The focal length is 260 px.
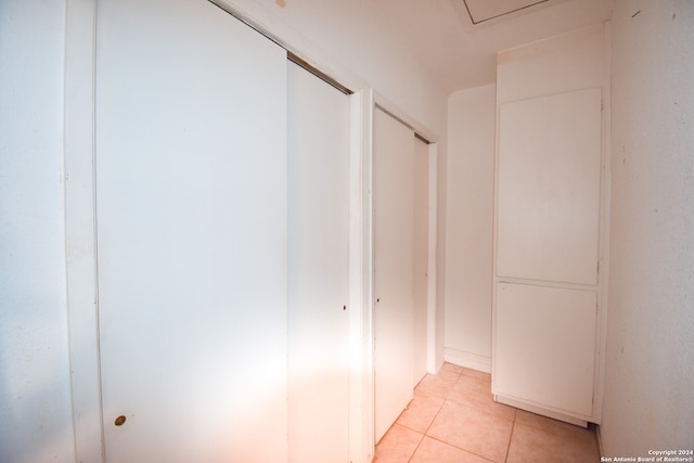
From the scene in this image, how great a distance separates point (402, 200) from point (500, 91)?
119cm

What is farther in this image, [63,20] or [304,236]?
[304,236]

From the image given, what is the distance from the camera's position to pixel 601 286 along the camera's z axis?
1.79 metres

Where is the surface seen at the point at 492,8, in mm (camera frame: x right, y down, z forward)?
(891, -1364, 1602)

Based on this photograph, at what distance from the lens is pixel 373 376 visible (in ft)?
5.25

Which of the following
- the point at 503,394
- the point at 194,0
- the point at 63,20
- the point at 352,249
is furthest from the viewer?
the point at 503,394

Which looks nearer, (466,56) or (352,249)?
(352,249)

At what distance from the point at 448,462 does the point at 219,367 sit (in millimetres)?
1570

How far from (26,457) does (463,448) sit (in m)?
2.05

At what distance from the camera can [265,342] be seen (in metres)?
1.01

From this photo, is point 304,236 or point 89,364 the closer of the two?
point 89,364

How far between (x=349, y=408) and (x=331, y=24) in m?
2.04

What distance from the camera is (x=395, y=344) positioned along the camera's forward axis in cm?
192

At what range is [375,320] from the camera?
169cm

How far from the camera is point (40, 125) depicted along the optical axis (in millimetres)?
554

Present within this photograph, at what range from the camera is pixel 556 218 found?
6.30ft

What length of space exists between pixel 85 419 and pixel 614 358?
7.27 feet

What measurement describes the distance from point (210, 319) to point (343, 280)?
2.46 ft

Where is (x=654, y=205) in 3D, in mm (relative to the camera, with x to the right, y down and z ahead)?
(1021, -86, 871)

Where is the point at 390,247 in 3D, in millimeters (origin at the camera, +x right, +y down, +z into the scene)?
(307, 114, 1832)

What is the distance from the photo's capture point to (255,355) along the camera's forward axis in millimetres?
980

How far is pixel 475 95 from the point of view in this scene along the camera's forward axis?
2631mm

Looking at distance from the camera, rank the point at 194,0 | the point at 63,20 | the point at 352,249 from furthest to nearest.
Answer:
1. the point at 352,249
2. the point at 194,0
3. the point at 63,20
